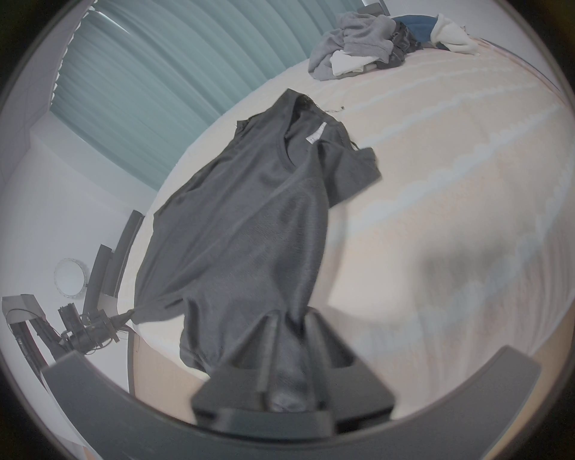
Could you estimate how far the point at <404, 160> is from the camera? Tell me briefly.
Answer:
0.102 m or so.
ok so the point at <334, 226> and the point at <348, 268>, which one is further away from the camera in this shot
Tell me briefly.
Answer:
That would be the point at <334, 226>.
Can you tell how far the point at <380, 226> is from the camera? Tell me briefly.
Answer:
Maybe 0.094 m.
